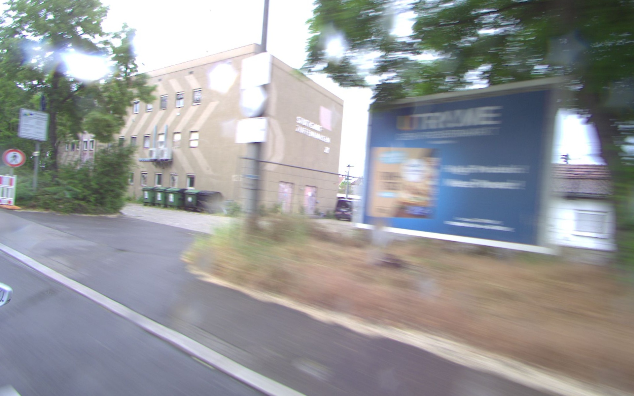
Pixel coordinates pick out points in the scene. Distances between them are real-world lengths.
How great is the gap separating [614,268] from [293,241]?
4.87m

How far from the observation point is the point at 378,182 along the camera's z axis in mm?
7412

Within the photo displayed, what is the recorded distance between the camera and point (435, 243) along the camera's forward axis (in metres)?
7.48

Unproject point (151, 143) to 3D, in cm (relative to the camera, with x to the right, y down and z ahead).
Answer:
(-1385, -508, 2695)

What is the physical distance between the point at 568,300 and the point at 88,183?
15.5m

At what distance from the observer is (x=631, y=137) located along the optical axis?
3864 mm

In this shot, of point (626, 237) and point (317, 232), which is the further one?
point (317, 232)

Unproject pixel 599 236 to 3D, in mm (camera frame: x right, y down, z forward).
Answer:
(13084, 1323, 15182)

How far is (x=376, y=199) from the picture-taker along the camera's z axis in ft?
24.5

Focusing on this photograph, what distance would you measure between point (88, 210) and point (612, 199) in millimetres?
15442

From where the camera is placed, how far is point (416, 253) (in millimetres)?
6669

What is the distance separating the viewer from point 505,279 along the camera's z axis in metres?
4.67

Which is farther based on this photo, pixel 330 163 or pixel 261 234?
pixel 330 163

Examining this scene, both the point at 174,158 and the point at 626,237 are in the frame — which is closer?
the point at 626,237

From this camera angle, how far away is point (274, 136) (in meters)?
23.0

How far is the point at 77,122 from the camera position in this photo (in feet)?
44.9

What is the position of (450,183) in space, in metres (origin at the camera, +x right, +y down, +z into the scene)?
(2.59, -0.44, 6.40)

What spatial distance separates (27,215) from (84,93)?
19.7ft

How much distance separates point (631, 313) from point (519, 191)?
2.52m

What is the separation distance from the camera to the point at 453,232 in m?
6.34

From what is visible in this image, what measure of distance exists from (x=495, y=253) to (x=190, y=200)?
19528mm

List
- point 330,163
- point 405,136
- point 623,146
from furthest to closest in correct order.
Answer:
point 330,163 → point 405,136 → point 623,146

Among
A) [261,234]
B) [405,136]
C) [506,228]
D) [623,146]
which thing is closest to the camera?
[623,146]
